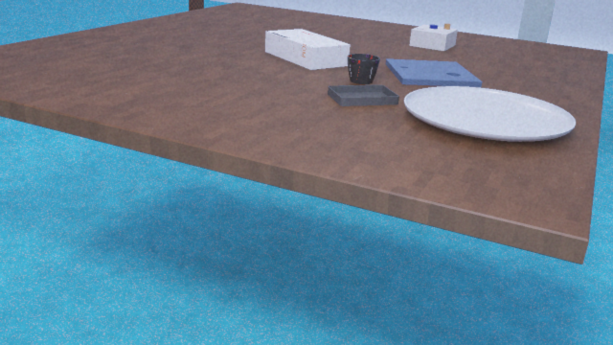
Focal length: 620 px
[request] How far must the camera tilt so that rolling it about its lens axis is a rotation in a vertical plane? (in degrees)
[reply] 23 deg
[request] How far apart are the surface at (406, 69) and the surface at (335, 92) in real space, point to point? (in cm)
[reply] 25.7 centimeters
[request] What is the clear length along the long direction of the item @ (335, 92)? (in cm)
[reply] 10.0 centimeters
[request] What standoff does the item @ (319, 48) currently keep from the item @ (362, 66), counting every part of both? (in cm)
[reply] 7.7 centimeters
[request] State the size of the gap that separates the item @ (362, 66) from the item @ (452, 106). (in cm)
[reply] 11.4 centimeters
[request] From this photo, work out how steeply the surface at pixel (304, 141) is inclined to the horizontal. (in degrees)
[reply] 0 deg
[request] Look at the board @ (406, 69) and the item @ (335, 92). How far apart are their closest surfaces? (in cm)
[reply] 8.2 centimeters
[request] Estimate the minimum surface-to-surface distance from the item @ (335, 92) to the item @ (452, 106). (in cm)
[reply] 1.6 centimeters
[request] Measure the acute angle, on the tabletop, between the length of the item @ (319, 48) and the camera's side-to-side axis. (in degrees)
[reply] 56 deg
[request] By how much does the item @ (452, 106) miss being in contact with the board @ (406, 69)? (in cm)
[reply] 7.9 centimeters
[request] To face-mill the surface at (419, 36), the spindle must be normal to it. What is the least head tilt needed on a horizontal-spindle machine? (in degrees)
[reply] 0 deg
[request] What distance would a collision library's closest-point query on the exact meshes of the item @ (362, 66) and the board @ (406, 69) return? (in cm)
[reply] 5.0 centimeters
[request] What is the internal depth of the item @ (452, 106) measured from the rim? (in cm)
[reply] 1.8 centimeters
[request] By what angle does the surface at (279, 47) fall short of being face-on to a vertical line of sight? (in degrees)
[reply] 90 deg
